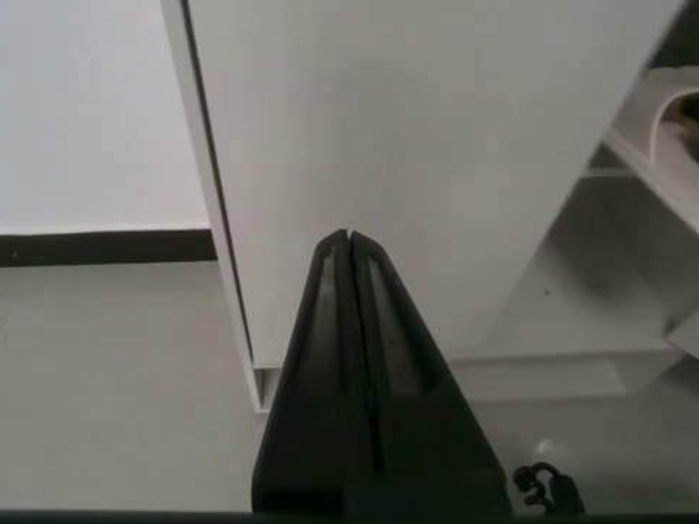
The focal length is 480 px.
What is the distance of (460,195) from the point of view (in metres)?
0.302

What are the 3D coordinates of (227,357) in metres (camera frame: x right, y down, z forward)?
(-0.153, 0.119, 0.579)

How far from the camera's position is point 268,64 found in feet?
0.729

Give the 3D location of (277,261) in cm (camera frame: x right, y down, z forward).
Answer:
(-5.2, -0.1, 32.9)

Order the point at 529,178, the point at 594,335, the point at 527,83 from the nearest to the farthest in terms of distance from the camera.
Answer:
the point at 527,83
the point at 529,178
the point at 594,335

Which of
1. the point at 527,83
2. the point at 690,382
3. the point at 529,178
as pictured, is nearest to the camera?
the point at 527,83

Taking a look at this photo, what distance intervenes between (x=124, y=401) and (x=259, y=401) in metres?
0.174

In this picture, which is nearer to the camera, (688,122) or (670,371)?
(688,122)

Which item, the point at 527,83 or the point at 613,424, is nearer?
the point at 527,83

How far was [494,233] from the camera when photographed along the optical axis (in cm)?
33.2

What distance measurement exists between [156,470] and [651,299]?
55.5cm

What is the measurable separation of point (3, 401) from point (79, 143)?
0.318 meters

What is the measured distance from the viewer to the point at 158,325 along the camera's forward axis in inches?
23.40

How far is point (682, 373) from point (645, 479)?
0.156 meters

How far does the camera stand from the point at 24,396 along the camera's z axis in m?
0.528

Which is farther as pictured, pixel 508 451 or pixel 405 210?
pixel 508 451

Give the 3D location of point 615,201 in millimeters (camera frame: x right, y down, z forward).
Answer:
(301, -69, 567)

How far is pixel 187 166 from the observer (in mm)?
547

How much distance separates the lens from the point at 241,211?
0.290m

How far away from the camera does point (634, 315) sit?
1.646ft

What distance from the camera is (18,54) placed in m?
0.433

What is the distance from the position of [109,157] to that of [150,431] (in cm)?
31.9

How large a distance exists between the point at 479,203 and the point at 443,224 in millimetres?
27
